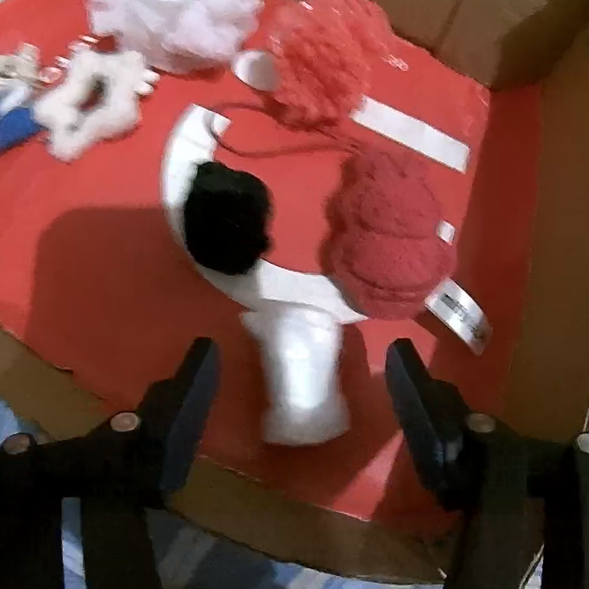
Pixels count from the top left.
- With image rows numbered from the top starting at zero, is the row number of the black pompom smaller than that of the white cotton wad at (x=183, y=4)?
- No
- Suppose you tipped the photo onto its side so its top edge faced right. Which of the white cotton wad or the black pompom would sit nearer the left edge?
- The black pompom
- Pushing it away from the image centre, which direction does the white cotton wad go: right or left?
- Left
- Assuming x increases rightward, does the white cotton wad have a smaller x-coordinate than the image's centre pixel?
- Yes
